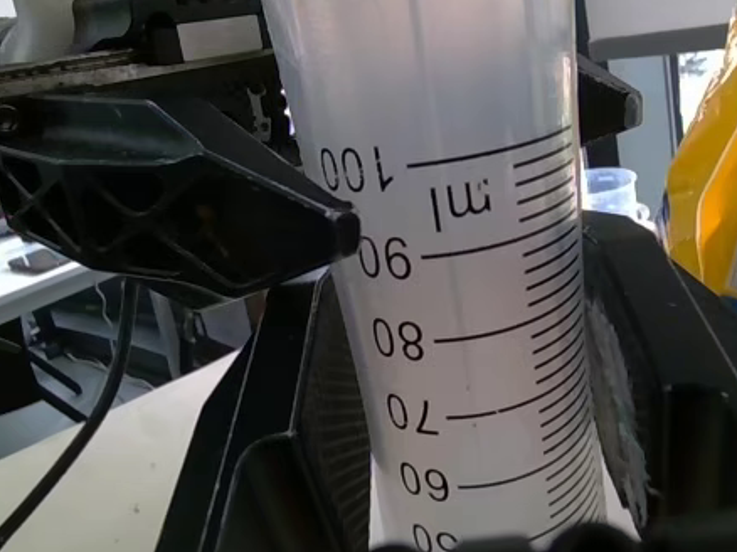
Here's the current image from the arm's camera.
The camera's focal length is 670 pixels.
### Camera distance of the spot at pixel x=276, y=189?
Around 6.8 cm

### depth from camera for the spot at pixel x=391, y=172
Around 7.1 cm

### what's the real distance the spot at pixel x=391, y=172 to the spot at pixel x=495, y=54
Around 1.6 cm

